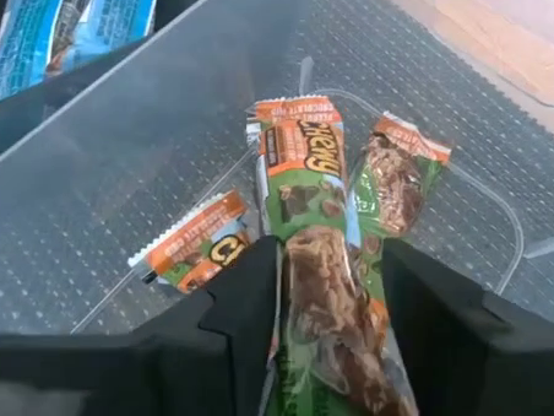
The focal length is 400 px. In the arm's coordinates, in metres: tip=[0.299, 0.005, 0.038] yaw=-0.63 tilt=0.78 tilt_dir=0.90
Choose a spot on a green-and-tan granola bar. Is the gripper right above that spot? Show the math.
Green-and-tan granola bar: at (314, 208)
Where the gripper would land: (334, 261)
Gap right in the picture ≈ -0.006 m
Gap up in the picture ≈ 0.014 m
Picture right, in the arm's axes = (cos(yaw), sin(yaw)) = (cos(-0.63), sin(-0.63)) = (0.808, -0.589)
Picture up, in the arm's axes = (-sin(yaw), cos(yaw)) = (0.589, 0.808)
Move = gap right × picture right + gap up × picture up = -0.006 × (0.808, -0.589) + 0.014 × (0.589, 0.808) = (0.003, 0.015) m
New position = tip + move = (0.299, 0.005) + (0.003, 0.015) = (0.302, 0.020) m
Distance to move = √(0.003² + 0.015²) = 0.015 m
Lined up (within 0.02 m)? 0.015 < 0.02, so yes
